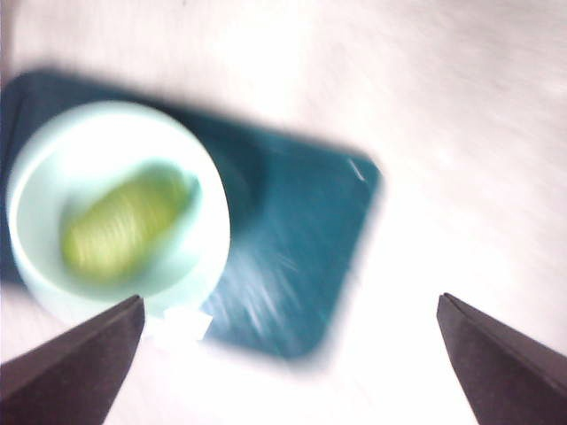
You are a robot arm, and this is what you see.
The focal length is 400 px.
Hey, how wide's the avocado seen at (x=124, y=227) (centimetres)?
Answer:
Just about 4.5 cm.
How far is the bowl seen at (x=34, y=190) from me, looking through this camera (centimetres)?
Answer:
Roughly 22.1 cm from the viewpoint.
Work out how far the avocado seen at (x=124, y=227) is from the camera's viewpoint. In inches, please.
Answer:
The depth is 9.0 in.
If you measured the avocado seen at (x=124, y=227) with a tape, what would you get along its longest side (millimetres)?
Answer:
It's about 90 mm long.
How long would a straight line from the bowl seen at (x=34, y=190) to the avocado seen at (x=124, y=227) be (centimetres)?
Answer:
Somewhere around 5.1 cm.
